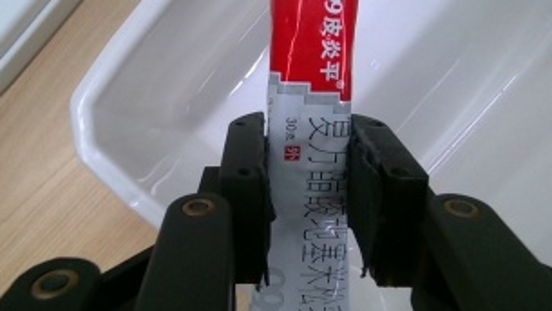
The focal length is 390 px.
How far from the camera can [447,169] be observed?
0.259 metres

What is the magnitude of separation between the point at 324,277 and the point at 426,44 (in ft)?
0.647

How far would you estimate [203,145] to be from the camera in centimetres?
25.3

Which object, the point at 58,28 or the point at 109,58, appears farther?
the point at 58,28

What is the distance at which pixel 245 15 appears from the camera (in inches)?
9.53

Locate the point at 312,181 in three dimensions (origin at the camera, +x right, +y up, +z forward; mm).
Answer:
(9, -7, 100)

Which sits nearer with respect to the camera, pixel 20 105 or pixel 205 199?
pixel 205 199

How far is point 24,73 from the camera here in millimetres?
243

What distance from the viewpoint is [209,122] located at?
0.823 ft

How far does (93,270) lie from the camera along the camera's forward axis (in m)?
0.063

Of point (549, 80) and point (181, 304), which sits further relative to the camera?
point (549, 80)

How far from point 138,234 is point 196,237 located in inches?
8.39

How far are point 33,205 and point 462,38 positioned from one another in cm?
29.9

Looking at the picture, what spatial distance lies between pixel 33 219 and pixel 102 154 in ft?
0.566

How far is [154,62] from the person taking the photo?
244mm

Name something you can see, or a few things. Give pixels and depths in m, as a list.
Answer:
- tube [308,96]: 0.095 m
- white bin [518,60]: 0.252 m

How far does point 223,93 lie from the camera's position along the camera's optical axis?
24.9cm

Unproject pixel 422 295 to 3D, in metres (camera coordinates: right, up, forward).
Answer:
(0.028, -0.027, 0.078)
